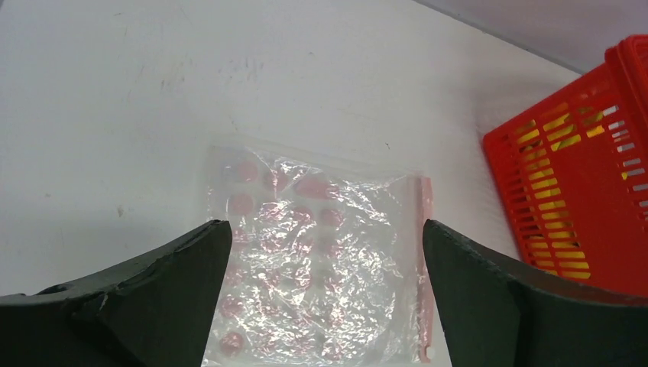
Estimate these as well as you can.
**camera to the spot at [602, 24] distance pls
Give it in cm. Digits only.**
65.7

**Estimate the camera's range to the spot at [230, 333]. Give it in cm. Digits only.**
36.7

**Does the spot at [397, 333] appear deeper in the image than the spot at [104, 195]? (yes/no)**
Yes.

